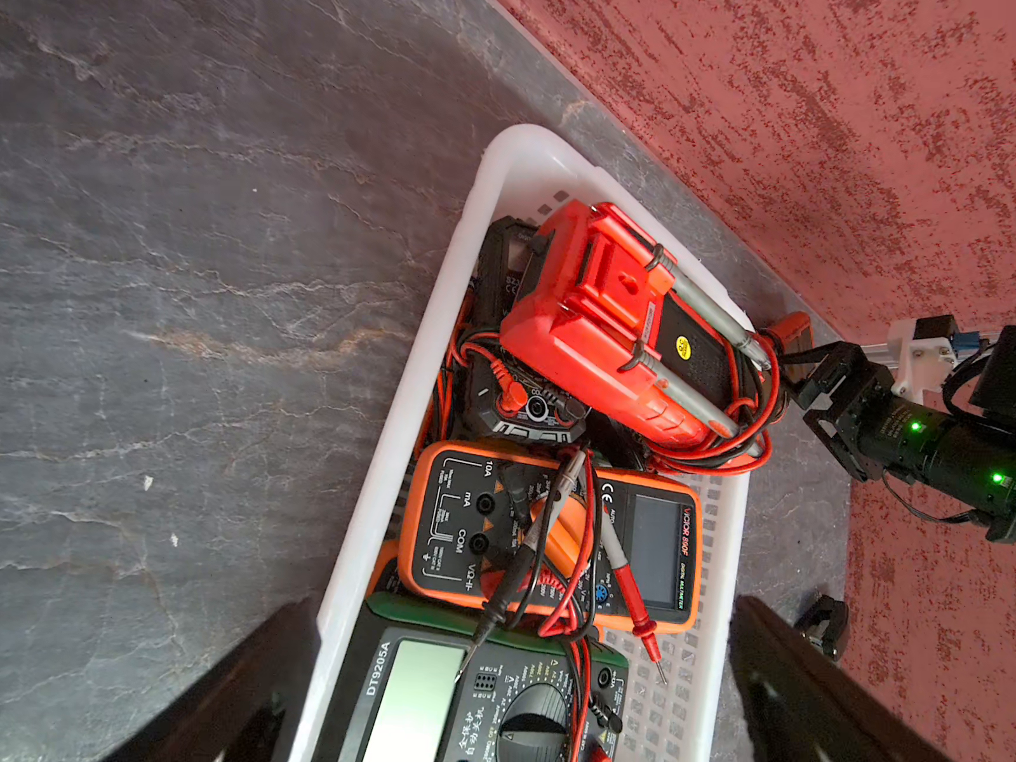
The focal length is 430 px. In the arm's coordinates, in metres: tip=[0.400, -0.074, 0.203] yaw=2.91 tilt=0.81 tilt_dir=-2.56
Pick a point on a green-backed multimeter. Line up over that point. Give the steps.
Green-backed multimeter: at (399, 715)
Spot straight below the gripper: (388, 536)
Offset right in the image: about 0.016 m
Offset up in the image: about -0.080 m
Image right, in the arm's axes = (cos(yaw), sin(yaw)) = (cos(2.91), sin(2.91)) = (-0.973, 0.230)
Image up, in the arm's axes = (-sin(yaw), cos(yaw)) = (-0.230, -0.973)
Move = offset right * image right + offset up * image up = 0.016 * (-0.973, 0.230) + (-0.080) * (-0.230, -0.973) = (0.003, 0.082) m
Goal = tip + move = (0.400, -0.074) + (0.003, 0.082) = (0.403, 0.008) m
Distance to move = sqrt(0.003^2 + 0.082^2) = 0.082 m
Lined up to begin with (within 0.02 m)? 0.082 >= 0.02, so no
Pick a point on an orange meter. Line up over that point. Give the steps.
Orange meter: at (480, 487)
Spot straight below the gripper: (388, 536)
Offset right in the image: about 0.060 m
Offset up in the image: about 0.009 m
Image right, in the arm's axes = (cos(yaw), sin(yaw)) = (cos(2.91), sin(2.91)) = (-0.973, 0.230)
Image up, in the arm's axes = (-sin(yaw), cos(yaw)) = (-0.230, -0.973)
Move = offset right * image right + offset up * image up = 0.060 * (-0.973, 0.230) + 0.009 * (-0.230, -0.973) = (-0.060, 0.005) m
Goal = tip + move = (0.400, -0.074) + (-0.060, 0.005) = (0.340, -0.069) m
Distance to move = sqrt((-0.060)^2 + 0.005^2) = 0.060 m
Lined up to begin with (within 0.02 m)? 0.060 >= 0.02, so no
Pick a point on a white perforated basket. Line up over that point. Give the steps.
White perforated basket: at (534, 173)
Spot straight below the gripper: (388, 536)
Offset right in the image: about 0.077 m
Offset up in the image: about 0.164 m
Image right, in the arm's axes = (cos(yaw), sin(yaw)) = (cos(2.91), sin(2.91)) = (-0.973, 0.230)
Image up, in the arm's axes = (-sin(yaw), cos(yaw)) = (-0.230, -0.973)
Move = offset right * image right + offset up * image up = 0.077 * (-0.973, 0.230) + 0.164 * (-0.230, -0.973) = (-0.113, -0.142) m
Goal = tip + move = (0.400, -0.074) + (-0.113, -0.142) = (0.287, -0.216) m
Distance to move = sqrt((-0.113)^2 + (-0.142)^2) = 0.181 m
Lined up to begin with (within 0.02 m)? 0.181 >= 0.02, so no
